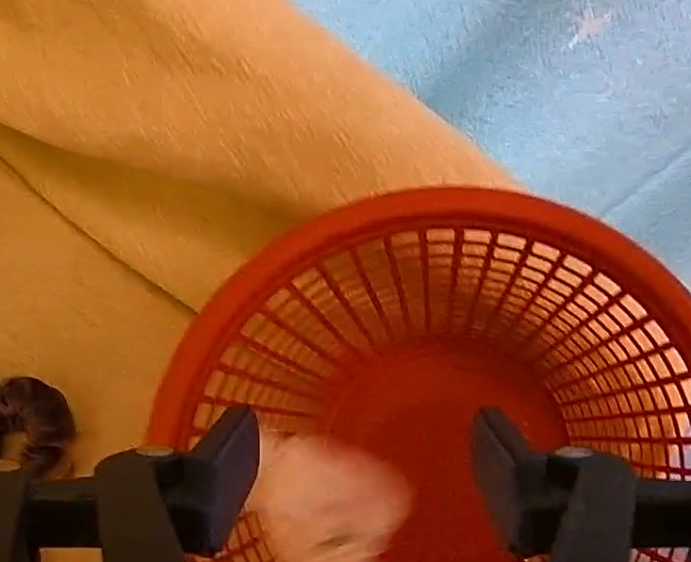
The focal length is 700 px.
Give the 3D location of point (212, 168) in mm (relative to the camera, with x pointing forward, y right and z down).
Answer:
(313, -60, -50)

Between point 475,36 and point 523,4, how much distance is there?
36 millimetres

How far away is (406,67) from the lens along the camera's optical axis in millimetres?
422

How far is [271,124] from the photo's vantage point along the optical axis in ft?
0.985

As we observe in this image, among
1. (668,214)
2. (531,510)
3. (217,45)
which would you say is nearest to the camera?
(531,510)

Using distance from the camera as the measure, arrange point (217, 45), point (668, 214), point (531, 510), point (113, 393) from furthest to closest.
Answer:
1. point (668, 214)
2. point (113, 393)
3. point (217, 45)
4. point (531, 510)

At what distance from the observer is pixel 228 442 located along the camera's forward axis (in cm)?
12.4

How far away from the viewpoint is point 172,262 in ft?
1.270

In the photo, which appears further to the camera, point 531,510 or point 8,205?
point 8,205

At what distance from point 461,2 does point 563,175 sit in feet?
0.414

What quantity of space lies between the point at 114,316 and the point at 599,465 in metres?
0.330

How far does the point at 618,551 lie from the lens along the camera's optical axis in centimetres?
7.6

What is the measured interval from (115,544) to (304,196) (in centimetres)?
24.4

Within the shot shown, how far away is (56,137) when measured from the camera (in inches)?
13.16

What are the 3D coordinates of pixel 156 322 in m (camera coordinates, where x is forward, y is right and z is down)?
(0.397, -0.108, 0.023)

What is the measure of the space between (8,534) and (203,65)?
0.826 feet

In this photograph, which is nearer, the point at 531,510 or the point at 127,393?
the point at 531,510

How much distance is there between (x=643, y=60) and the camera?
0.361m

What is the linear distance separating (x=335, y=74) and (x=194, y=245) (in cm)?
12.7

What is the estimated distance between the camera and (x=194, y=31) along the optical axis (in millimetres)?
291

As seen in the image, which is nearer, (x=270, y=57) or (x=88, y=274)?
(x=270, y=57)

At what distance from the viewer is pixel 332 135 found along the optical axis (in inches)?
11.89

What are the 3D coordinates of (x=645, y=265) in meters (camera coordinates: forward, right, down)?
(0.216, 0.097, -0.005)
